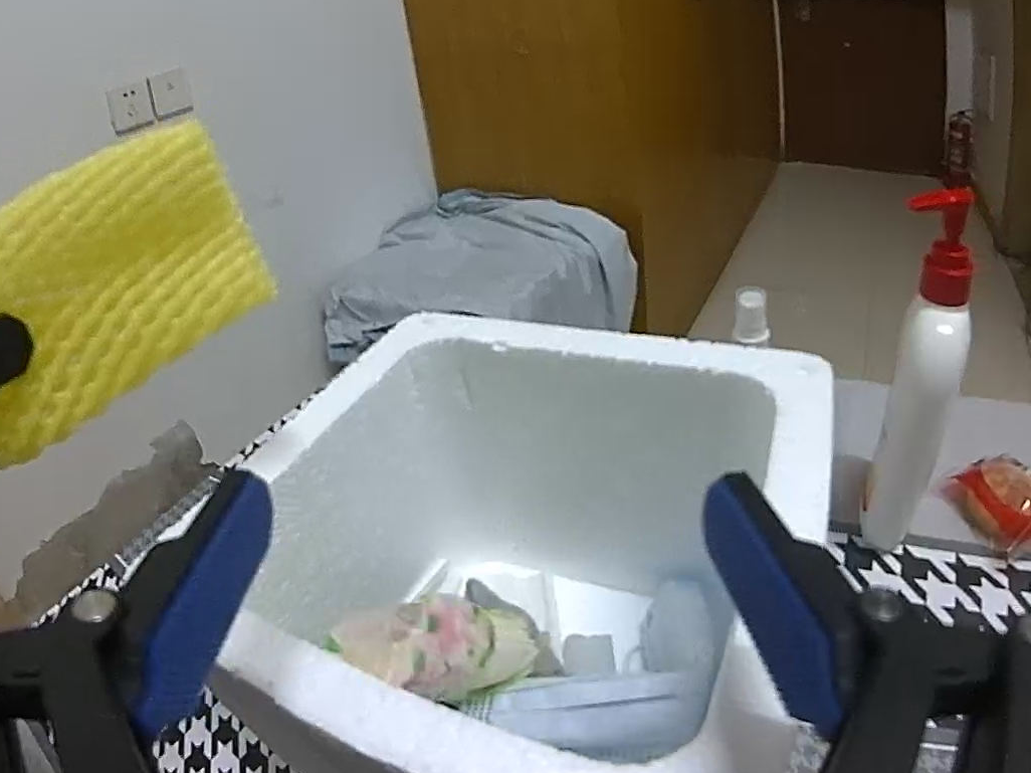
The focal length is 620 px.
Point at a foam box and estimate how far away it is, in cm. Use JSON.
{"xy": [571, 453], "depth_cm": 25.1}
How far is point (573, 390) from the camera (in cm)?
23.7
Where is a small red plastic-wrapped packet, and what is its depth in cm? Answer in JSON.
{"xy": [1000, 499], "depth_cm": 25.7}
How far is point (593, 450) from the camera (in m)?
0.245
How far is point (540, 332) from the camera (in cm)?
24.7
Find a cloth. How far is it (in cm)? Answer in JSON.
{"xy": [475, 254], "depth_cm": 136.1}
